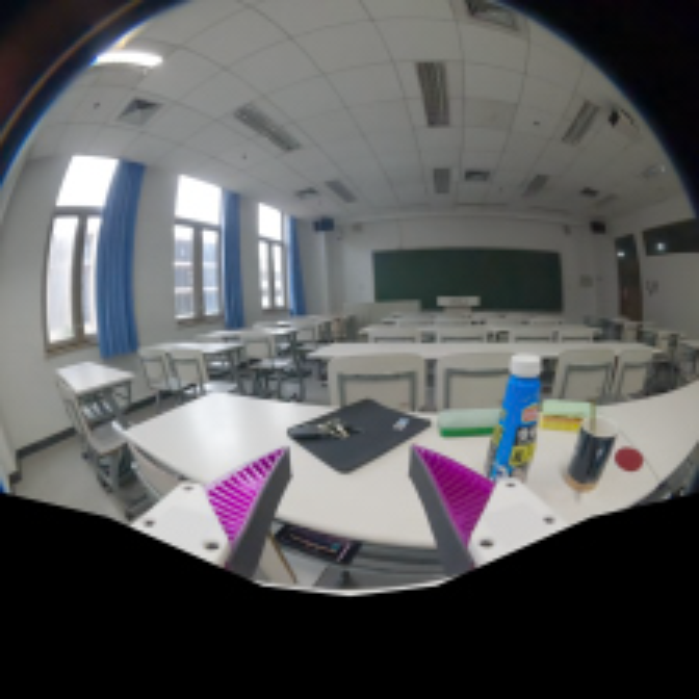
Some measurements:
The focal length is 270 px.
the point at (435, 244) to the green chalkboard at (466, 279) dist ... 116 centimetres.
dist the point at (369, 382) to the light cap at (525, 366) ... 96 centimetres.
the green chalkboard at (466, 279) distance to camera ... 619 centimetres.
